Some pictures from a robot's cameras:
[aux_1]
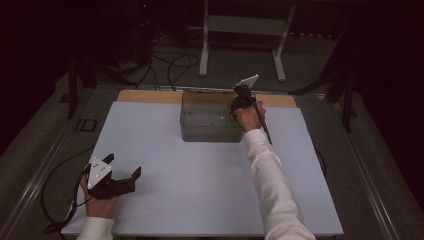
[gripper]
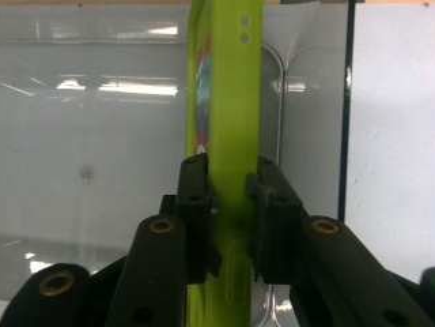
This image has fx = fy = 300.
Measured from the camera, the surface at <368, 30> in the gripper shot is 0.169 m away.
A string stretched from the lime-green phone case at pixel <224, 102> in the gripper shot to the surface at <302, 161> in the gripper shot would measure 0.098 m.
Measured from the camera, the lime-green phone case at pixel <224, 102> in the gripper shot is 0.083 m away.
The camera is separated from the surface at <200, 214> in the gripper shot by 0.075 m.
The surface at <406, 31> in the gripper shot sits 0.168 m from the camera.
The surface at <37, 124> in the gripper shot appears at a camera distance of 0.179 m.
